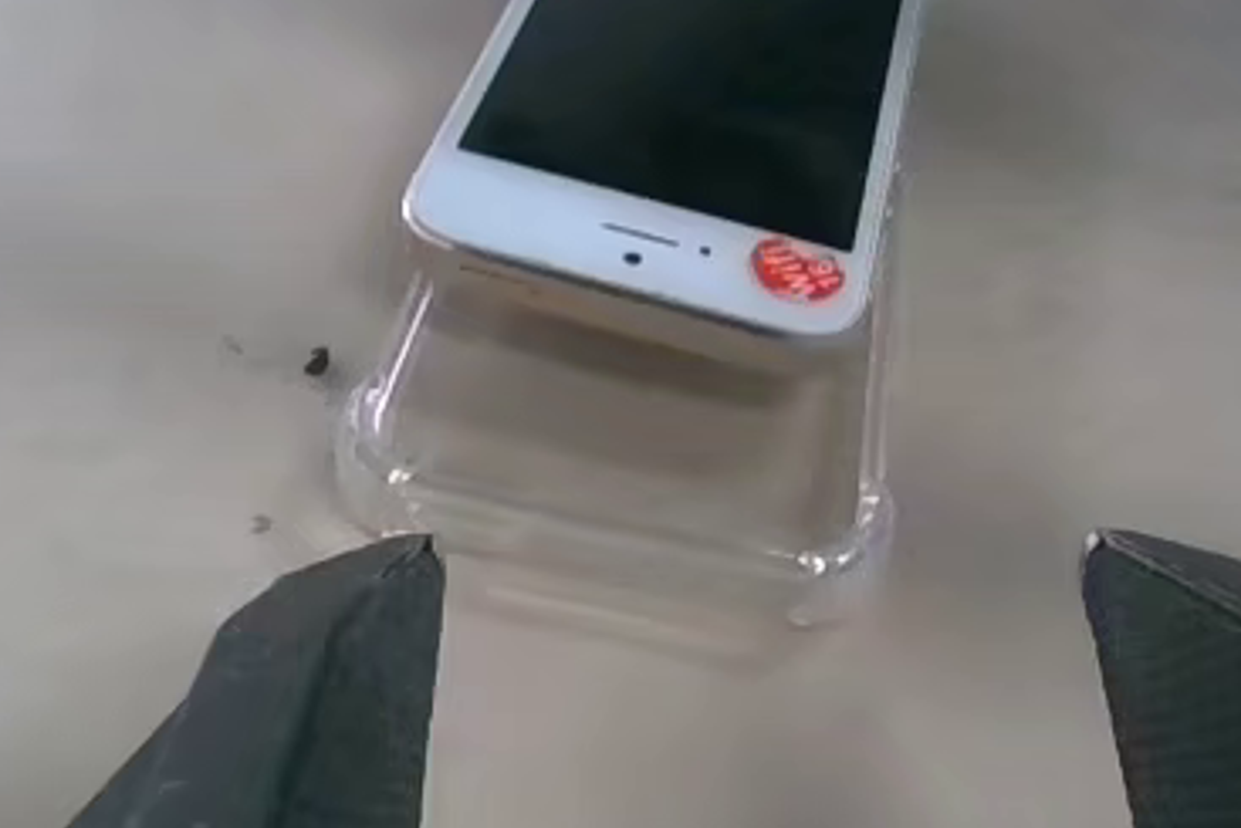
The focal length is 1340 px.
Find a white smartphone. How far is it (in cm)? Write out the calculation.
Position in the image: (661, 153)
Endpoints: (497, 30), (897, 130)
Apparent size = sqrt((897 - 497)^2 + (130 - 30)^2) = 412 px
Actual size ≈ 5.5 cm
Depth = focal length * actual size / apparent size = 1340 * 5.5 / 412 = 17.9 cm
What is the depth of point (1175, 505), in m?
0.159
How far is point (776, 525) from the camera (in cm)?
14.7
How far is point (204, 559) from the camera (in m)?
0.134
